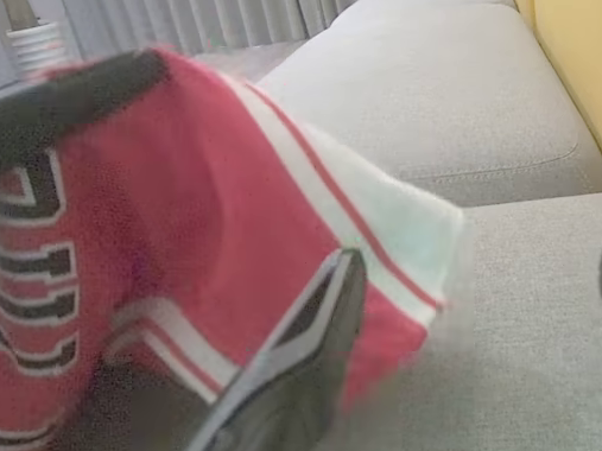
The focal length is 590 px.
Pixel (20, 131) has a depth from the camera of 184mm.
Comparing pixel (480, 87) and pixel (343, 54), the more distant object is pixel (343, 54).
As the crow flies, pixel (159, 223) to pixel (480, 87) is 618mm.
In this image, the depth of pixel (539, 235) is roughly 355mm.
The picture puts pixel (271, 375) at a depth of 85mm.
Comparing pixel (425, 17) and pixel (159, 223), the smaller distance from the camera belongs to pixel (159, 223).
